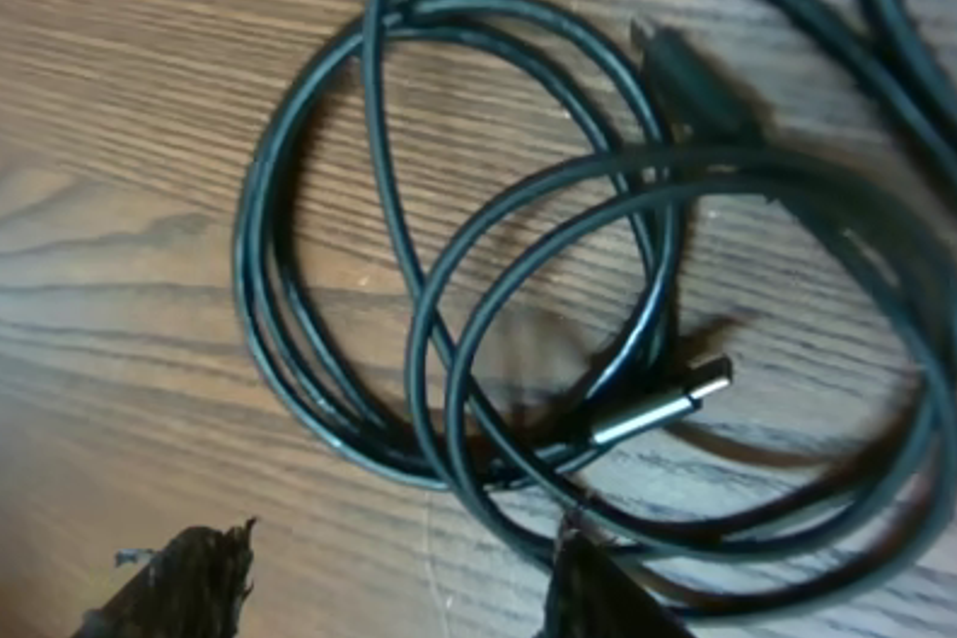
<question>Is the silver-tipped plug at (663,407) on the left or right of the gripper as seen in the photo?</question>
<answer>right</answer>
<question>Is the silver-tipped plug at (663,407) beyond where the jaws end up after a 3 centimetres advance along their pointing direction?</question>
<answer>Yes.</answer>
